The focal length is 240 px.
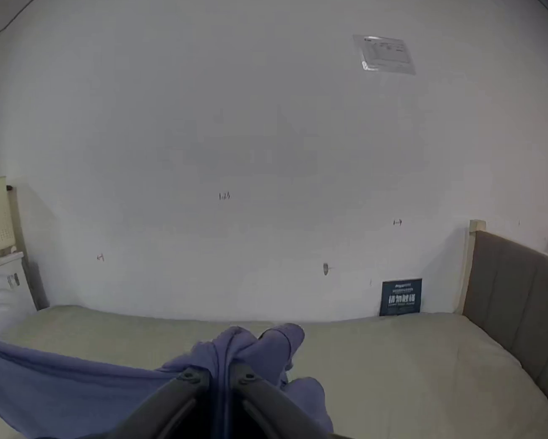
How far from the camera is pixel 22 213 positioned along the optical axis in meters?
0.893

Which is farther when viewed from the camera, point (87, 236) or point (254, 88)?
point (87, 236)

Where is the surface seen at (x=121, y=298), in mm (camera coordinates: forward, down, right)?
(894, 353, -692)

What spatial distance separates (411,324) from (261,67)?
1.025m

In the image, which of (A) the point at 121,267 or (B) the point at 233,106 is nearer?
(B) the point at 233,106

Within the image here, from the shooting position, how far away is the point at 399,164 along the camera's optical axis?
0.777 meters

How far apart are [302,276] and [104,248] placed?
869mm

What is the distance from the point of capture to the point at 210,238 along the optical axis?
0.845 meters

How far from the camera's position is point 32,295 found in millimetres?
847

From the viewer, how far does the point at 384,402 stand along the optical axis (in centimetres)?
39.5

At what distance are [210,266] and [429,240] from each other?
83.6 centimetres

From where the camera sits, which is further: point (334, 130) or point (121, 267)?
point (121, 267)

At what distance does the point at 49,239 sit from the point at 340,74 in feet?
5.172

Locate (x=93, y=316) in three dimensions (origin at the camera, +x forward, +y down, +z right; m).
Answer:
(0.802, 0.425, -0.814)

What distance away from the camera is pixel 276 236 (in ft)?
2.727

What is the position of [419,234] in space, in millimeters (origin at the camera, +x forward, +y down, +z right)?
(799, 34, 546)

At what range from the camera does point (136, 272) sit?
34.55 inches

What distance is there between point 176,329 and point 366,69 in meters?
1.186

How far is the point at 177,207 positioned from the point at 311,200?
48.3 cm

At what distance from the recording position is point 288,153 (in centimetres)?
79.8

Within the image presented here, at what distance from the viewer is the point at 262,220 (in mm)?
828
